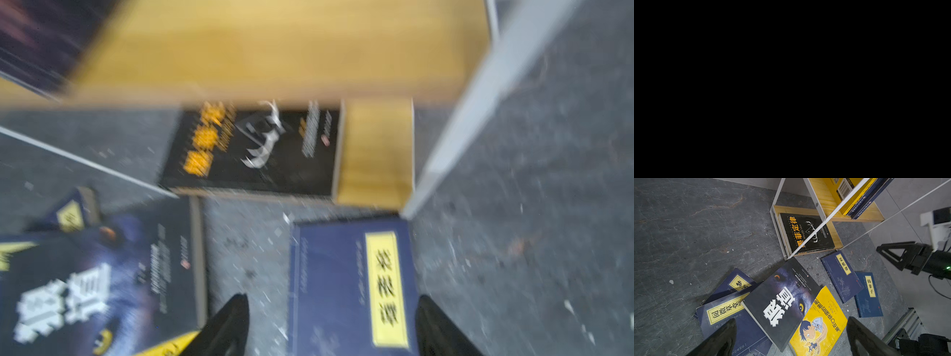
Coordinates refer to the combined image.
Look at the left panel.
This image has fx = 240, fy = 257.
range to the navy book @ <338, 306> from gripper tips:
166 mm
